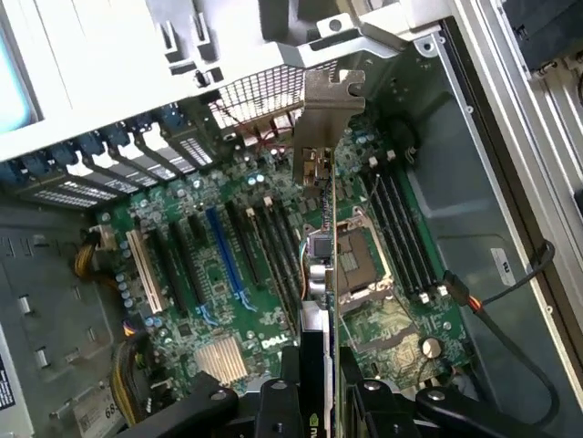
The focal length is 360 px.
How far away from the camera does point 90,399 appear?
27.9cm

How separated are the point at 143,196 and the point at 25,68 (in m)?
0.211

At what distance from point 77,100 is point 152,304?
0.251 m

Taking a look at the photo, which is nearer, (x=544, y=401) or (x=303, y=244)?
(x=544, y=401)

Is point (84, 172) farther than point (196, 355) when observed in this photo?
No

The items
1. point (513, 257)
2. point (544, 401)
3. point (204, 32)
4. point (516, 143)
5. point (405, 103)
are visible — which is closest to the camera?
point (513, 257)

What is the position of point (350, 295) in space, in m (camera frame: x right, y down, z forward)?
(0.061, 0.074, 0.368)

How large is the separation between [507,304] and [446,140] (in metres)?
0.132

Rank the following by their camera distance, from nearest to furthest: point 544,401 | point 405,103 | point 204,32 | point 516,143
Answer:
point 544,401 → point 405,103 → point 204,32 → point 516,143

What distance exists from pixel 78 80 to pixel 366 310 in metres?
0.413

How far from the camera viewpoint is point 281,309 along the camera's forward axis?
1.213 feet

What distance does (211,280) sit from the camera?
1.217ft

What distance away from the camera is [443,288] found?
0.357m

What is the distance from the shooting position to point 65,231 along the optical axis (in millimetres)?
326

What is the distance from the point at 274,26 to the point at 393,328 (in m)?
0.346

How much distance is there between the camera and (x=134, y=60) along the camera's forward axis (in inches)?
16.12

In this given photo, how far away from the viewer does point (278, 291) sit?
0.366 m

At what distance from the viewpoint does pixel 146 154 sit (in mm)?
284

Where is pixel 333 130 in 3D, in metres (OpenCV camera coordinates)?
(0.016, -0.035, 0.133)

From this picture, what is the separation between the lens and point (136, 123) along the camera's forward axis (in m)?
0.265

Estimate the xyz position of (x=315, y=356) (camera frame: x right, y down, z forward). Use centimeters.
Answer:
(0.8, 4.5, 12.1)

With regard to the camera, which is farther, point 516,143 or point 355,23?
point 516,143

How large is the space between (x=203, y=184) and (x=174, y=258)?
0.083m
